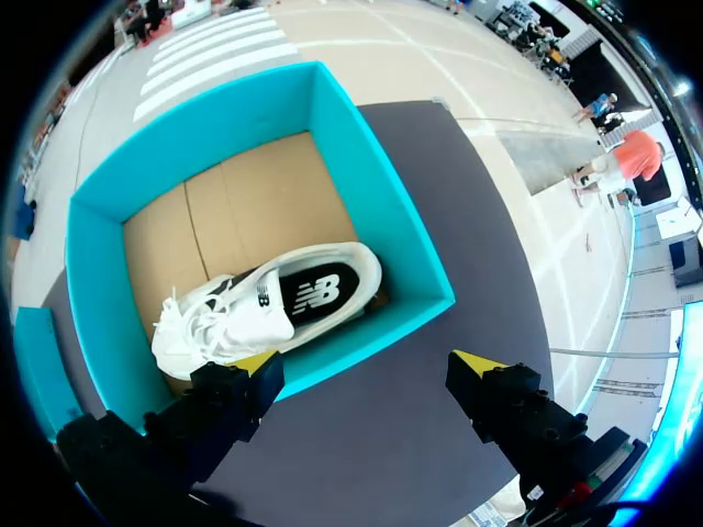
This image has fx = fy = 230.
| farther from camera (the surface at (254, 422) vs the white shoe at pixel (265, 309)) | The white shoe at pixel (265, 309). |
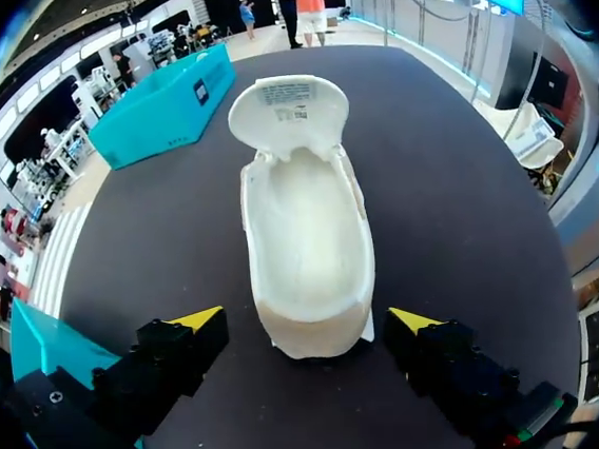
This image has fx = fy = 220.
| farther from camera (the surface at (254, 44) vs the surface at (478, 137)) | The surface at (254, 44). |
